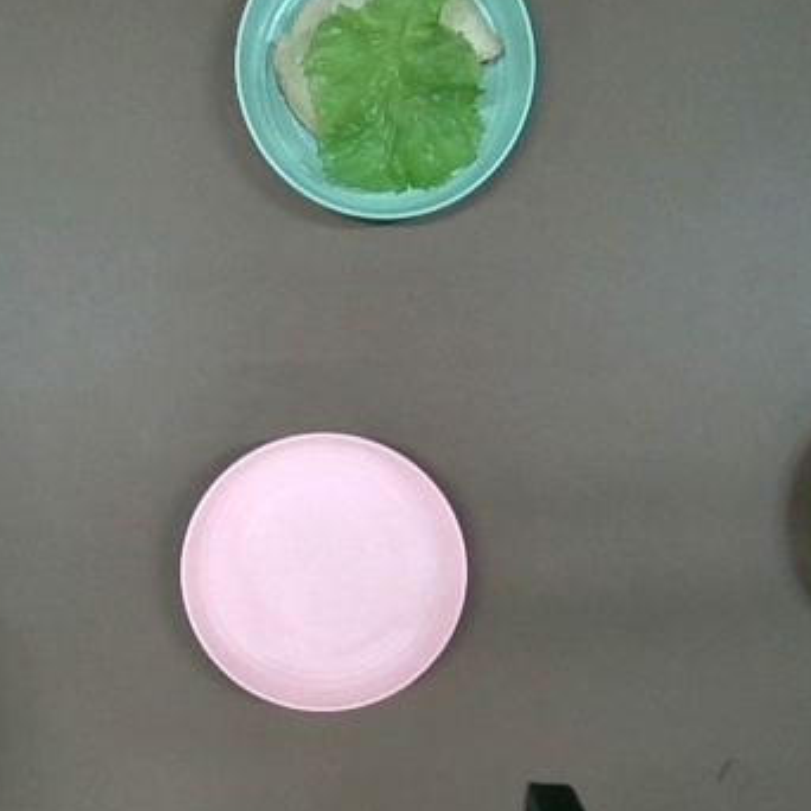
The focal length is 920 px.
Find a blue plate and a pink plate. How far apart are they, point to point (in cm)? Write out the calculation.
Blue plate: at (264, 32), depth: about 60.6 cm
Pink plate: at (321, 551), depth: about 65.7 cm
Gap in the image plane: about 34.9 cm
Depth gap = 65.7 - 60.6 = 5.1 cm
Straight-line distance = sqrt(gap in the image plane^2 + depth gap^2) = sqrt(34.9^2 + 5.1^2) = 35.3 cm
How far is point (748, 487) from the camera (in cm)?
65.9
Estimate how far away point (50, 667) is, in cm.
66.8
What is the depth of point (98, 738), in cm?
67.4
